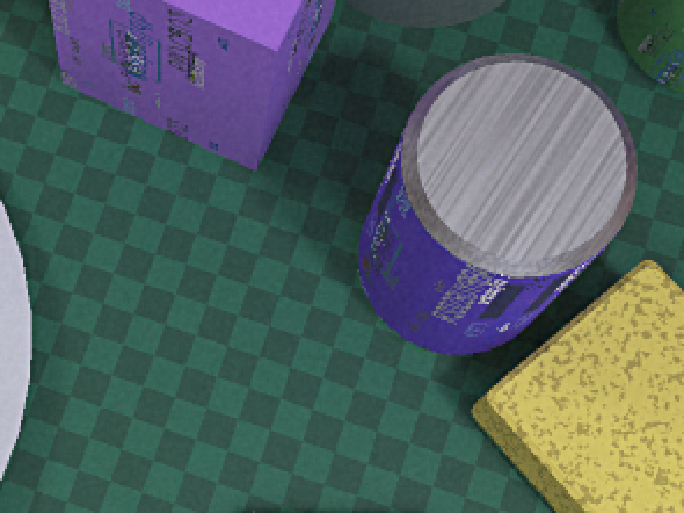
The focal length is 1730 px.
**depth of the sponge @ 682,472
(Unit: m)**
Looks like 0.564 meters.

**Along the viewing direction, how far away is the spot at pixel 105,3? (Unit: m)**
0.521 meters from the camera.

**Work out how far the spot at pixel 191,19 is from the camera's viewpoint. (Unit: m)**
Close to 0.504 meters.

